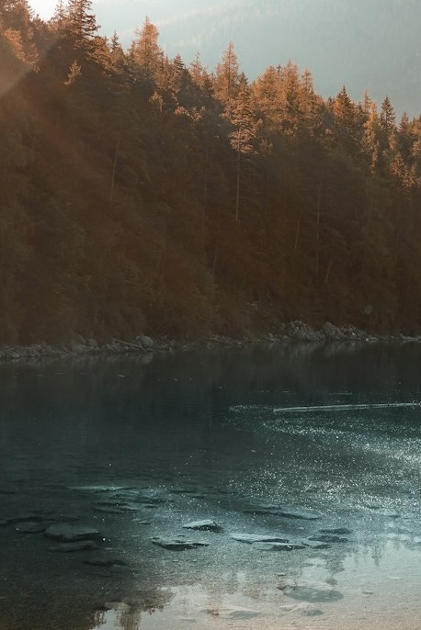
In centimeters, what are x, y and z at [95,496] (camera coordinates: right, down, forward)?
(-292, 467, 2494)

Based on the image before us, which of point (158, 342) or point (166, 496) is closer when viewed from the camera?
point (166, 496)

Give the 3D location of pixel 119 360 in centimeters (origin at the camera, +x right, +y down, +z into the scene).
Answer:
(-633, 318, 6812)

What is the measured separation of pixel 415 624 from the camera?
15686 mm

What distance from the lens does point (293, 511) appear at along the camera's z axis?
79.8ft

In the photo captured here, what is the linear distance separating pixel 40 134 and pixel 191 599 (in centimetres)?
6329

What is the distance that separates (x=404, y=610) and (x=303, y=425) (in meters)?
22.7

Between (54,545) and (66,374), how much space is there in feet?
121

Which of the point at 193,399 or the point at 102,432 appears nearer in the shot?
the point at 102,432

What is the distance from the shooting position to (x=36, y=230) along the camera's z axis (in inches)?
2753

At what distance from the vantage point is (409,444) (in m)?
35.7

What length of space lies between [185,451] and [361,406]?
1582cm

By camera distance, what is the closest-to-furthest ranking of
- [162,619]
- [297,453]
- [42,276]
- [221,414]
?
[162,619], [297,453], [221,414], [42,276]

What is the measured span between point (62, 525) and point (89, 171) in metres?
60.7

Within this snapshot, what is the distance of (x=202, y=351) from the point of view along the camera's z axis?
261ft

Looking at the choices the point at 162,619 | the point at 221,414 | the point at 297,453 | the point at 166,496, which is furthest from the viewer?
the point at 221,414

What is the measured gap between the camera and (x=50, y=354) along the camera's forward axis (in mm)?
67031

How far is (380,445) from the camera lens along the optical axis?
35.1 m

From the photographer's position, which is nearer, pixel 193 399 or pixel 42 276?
pixel 193 399

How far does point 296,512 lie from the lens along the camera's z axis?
2413 centimetres

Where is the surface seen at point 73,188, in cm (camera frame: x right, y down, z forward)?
(-1110, -1047, 7815)

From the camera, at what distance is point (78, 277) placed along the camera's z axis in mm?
72262

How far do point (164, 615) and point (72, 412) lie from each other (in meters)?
24.6
